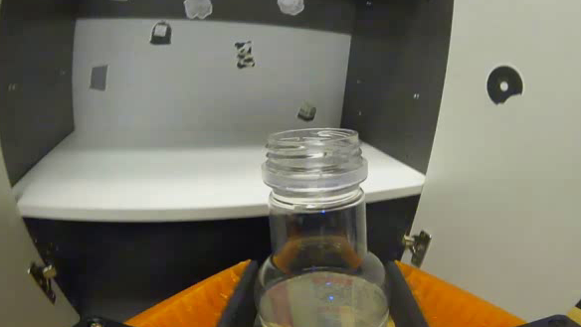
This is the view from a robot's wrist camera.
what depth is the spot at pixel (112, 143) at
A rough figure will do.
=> The camera is 434 mm from the spot at pixel (112, 143).
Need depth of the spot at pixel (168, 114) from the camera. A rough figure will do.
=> Approximately 498 mm.
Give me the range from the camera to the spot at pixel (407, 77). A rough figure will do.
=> Approximately 398 mm.
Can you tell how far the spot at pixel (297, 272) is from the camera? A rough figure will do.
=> It's about 121 mm away.
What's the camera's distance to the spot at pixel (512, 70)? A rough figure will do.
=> That's 228 mm.
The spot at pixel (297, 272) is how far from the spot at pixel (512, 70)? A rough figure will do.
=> Around 269 mm.
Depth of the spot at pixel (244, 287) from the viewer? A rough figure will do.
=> 128 mm or so.
